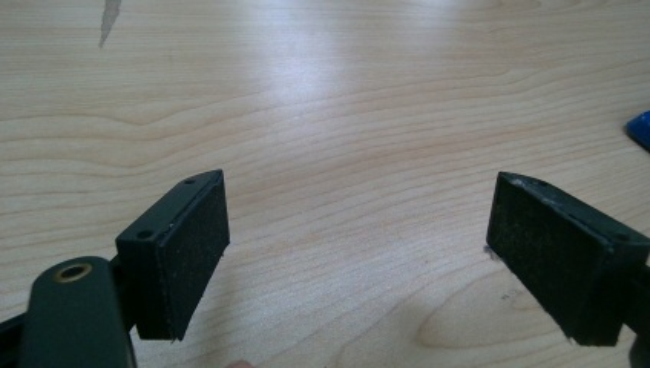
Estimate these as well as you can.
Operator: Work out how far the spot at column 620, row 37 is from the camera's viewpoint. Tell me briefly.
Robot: The depth is 274 millimetres.
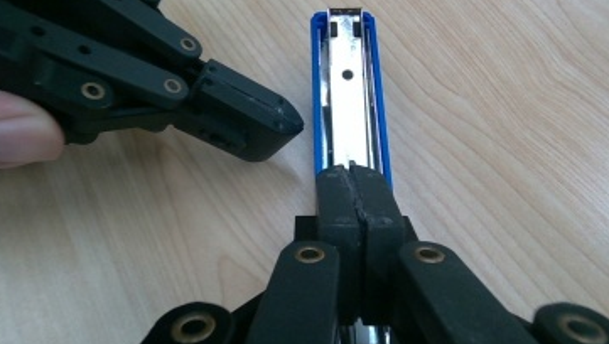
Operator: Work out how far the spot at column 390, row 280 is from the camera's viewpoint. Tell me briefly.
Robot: The depth is 75 millimetres.
